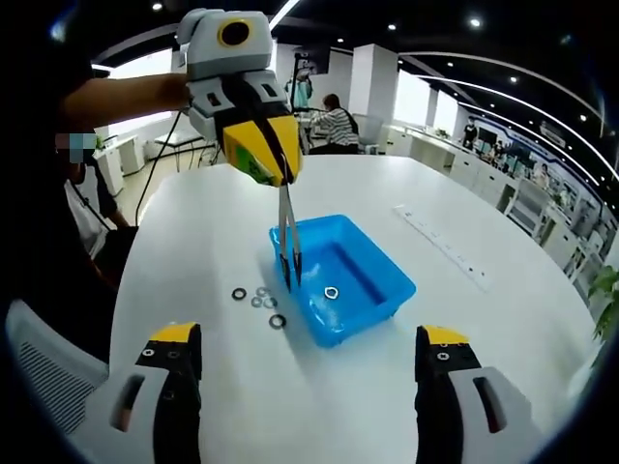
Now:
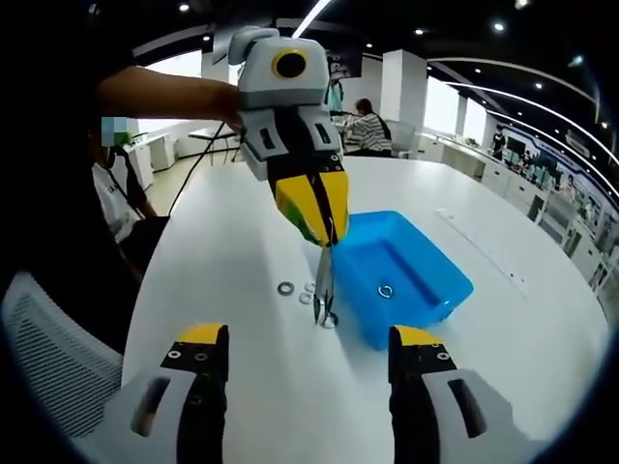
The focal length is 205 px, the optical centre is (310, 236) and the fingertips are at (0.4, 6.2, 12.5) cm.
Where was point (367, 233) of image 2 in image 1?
[316, 237]
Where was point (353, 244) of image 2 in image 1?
[304, 247]
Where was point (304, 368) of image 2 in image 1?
[257, 367]
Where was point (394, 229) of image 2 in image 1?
[342, 232]
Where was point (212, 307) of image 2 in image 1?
[179, 313]
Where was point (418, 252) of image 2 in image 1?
[364, 254]
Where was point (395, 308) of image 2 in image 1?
[339, 308]
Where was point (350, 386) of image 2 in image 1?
[301, 386]
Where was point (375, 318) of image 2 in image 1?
[321, 318]
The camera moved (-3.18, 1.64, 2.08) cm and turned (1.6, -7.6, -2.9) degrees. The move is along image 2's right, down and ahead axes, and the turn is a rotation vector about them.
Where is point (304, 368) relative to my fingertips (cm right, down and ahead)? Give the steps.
Match in image 1: (257, 367)
Lens distortion: too large to triangulate
Estimated depth ≈ 15.4 cm
Right of the camera ≈ -0.5 cm
Down from the camera ≈ 11.7 cm
From the fingertips = (right, down, depth) − fingertips = (-0.5, 11.7, 15.4) − (0.4, 6.2, 12.5) = (-0.9, 5.5, 2.9) cm
Between the fingers? no
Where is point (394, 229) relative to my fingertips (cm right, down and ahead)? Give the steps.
Match in image 1: (342, 232)
Lens distortion: too large to triangulate
Estimated depth ≈ 28.7 cm
Right of the camera ≈ 12.5 cm
Down from the camera ≈ -1.0 cm
From the fingertips = (right, down, depth) − fingertips = (12.5, -1.0, 28.7) − (0.4, 6.2, 12.5) = (12.1, -7.2, 16.2) cm
Between the fingers? no
